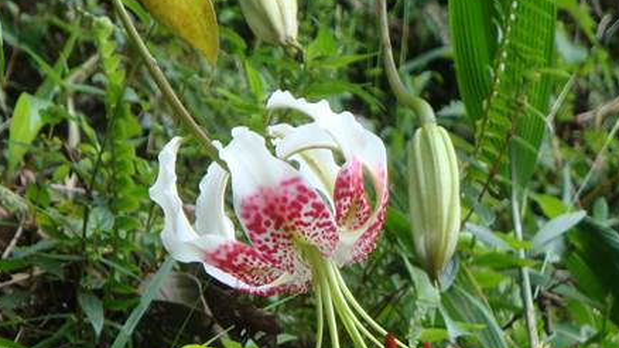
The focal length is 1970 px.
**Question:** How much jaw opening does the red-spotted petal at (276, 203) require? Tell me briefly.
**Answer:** Something like 1.3 in.

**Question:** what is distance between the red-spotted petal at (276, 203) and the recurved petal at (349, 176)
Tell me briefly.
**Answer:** Somewhere around 1.6 in.

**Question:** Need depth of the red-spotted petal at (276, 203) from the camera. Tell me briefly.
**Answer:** Maybe 32.7 in.

